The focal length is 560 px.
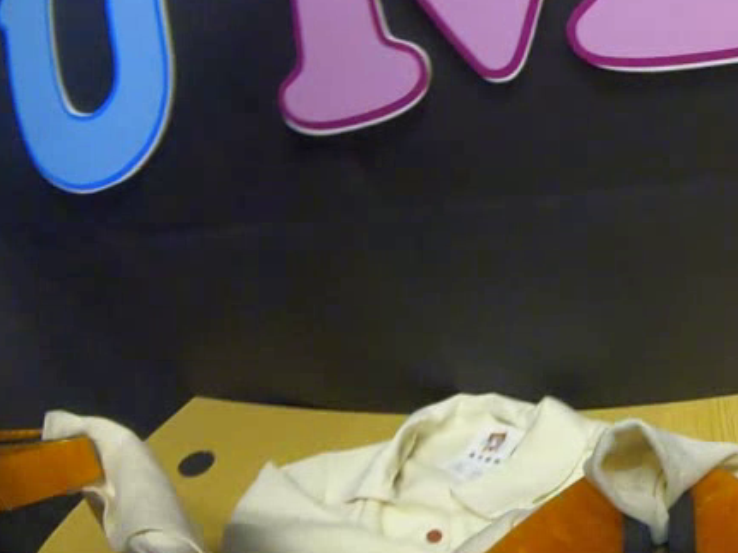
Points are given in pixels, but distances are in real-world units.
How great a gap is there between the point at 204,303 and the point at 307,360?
12.9 cm

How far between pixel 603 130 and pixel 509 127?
60mm

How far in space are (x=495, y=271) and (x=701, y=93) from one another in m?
0.204

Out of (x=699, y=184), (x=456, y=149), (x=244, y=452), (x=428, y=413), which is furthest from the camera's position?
(x=244, y=452)

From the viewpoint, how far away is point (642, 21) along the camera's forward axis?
0.823 feet

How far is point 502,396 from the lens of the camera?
0.479 m

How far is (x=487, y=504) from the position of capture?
0.376 m

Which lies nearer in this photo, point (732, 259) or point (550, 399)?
point (732, 259)

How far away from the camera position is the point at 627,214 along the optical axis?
0.326m

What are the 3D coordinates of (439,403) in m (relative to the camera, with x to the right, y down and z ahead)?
(0.057, 0.130, 0.492)

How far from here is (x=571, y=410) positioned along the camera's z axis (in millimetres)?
424

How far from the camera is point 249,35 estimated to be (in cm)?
37.3

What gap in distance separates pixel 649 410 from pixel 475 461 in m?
0.159

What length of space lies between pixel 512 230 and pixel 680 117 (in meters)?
0.144

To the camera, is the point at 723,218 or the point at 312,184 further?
the point at 312,184

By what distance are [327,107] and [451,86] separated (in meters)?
0.093

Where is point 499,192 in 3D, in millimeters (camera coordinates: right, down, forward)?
(86, -64, 356)

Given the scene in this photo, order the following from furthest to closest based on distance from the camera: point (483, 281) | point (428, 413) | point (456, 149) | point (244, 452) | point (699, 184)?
point (244, 452) > point (428, 413) > point (483, 281) > point (456, 149) > point (699, 184)

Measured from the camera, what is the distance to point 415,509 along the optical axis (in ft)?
1.323

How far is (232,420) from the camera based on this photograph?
660mm

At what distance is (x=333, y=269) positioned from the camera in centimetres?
46.2

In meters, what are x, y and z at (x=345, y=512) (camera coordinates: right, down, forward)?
(-0.043, 0.220, 0.432)
